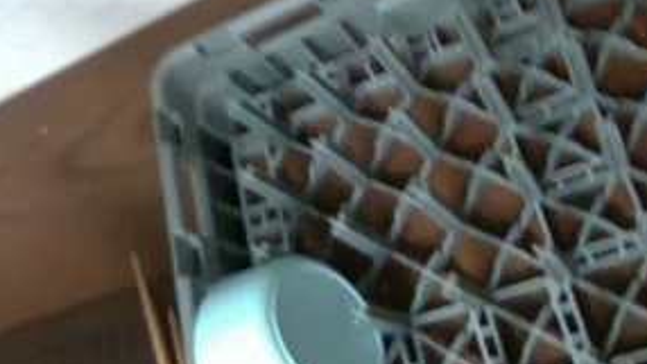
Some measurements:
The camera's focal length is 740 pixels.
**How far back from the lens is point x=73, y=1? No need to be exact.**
626 mm

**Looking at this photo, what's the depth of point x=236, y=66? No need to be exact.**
540 mm

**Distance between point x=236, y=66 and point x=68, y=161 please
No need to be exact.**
223 mm

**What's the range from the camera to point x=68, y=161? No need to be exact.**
669 mm

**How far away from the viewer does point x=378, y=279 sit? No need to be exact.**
504 mm

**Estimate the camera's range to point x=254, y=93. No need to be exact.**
571 mm

